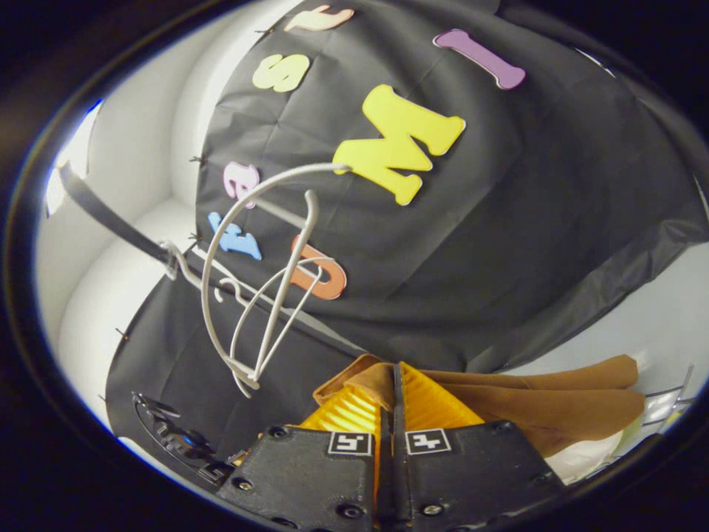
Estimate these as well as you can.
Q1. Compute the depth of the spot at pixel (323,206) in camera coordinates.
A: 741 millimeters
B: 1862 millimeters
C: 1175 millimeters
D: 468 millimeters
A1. A

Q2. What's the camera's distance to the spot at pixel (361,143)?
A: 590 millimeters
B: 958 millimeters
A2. A

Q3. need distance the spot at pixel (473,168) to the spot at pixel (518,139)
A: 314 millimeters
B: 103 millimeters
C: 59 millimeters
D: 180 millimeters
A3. D

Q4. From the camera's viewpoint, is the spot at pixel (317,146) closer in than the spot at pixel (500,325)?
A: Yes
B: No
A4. A

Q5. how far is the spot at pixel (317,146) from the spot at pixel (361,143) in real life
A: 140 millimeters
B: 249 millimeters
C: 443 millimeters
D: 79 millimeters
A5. A

